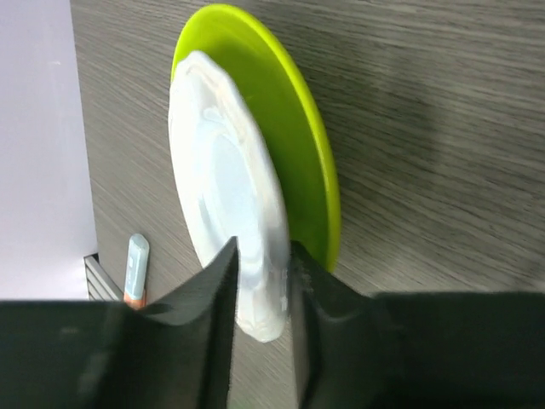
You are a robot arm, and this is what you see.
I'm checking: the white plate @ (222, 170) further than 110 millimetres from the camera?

yes

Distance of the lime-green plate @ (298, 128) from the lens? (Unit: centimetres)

14.3

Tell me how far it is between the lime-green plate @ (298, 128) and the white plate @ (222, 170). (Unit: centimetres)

5.0

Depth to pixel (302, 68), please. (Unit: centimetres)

15.8

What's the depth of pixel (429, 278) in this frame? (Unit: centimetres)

14.4

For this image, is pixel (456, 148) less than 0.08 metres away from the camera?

no

